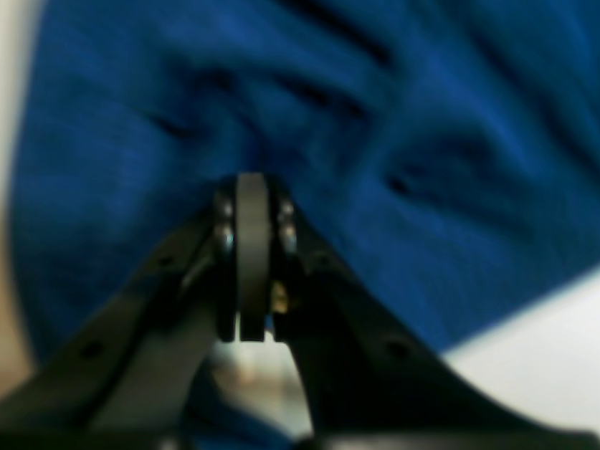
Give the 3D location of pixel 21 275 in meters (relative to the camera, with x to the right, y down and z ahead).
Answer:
(-0.120, 0.022, 0.153)

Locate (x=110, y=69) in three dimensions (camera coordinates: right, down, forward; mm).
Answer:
(-77, -63, 148)

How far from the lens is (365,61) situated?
0.14 meters

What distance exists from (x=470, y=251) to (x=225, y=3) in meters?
0.13

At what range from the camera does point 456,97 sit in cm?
14.0

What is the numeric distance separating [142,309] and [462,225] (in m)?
0.12

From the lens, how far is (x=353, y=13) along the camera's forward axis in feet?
0.47

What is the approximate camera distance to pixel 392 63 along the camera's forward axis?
144 mm

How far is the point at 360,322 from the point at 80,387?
45mm

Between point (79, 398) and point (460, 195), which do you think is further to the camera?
point (460, 195)

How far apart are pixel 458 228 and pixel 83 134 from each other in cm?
14.9

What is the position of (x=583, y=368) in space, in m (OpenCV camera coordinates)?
(0.093, 0.048, 0.142)

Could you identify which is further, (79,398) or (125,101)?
(125,101)

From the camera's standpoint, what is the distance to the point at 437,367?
2.44 inches

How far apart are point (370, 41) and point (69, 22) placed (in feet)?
0.41

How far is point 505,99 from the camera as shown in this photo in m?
0.14

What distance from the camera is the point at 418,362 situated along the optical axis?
6.3 cm

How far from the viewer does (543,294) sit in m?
0.14

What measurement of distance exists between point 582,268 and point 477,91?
6.9 cm

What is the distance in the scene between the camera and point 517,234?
146 mm
